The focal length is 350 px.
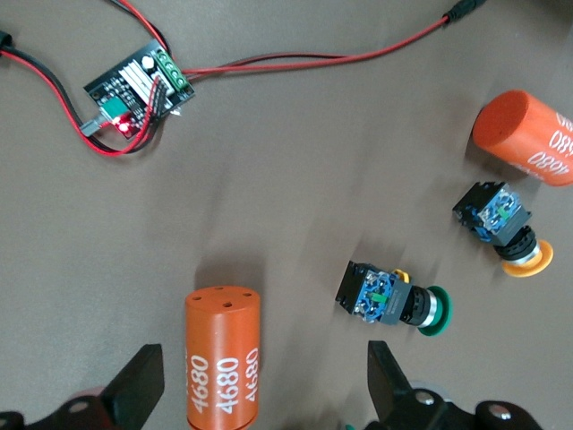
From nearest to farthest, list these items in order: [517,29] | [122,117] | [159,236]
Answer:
[122,117], [159,236], [517,29]

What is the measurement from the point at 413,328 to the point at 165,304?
19.6 cm

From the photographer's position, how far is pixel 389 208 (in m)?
0.263

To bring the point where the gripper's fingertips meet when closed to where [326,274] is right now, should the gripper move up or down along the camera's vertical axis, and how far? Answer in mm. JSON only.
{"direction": "up", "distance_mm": 21}

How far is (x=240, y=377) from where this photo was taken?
0.204 m

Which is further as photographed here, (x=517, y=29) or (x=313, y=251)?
(x=517, y=29)

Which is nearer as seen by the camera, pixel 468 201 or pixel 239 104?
pixel 239 104

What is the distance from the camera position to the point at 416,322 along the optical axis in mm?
249

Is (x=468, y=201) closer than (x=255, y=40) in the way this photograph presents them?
No

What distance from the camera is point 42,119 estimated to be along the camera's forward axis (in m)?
0.192

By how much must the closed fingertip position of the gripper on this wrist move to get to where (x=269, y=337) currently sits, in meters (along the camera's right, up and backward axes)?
(-0.004, -0.023, -0.086)

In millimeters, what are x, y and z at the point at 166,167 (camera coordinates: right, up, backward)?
(-76, 32, -214)

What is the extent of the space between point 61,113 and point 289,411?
25.3cm

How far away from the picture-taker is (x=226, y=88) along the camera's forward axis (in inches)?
8.57

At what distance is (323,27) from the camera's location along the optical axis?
0.230 meters

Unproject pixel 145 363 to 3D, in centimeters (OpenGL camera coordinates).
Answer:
(-5.5, -5.5, -13.2)

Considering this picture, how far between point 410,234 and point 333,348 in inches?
4.23

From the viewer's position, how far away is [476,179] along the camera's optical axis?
0.285 meters

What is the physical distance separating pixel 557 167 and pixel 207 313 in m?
0.271

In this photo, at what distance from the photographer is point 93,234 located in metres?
0.207

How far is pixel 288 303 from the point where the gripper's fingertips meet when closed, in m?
0.087

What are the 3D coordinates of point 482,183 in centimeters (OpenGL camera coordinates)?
(16.0, 3.0, -28.6)

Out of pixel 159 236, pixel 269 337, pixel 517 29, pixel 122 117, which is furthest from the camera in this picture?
pixel 517 29

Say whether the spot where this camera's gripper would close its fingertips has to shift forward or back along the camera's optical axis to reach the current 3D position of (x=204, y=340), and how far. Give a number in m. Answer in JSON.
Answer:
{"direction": "forward", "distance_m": 0.033}

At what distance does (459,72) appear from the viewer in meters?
0.265

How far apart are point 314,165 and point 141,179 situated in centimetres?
11.3

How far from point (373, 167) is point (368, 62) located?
0.240 ft
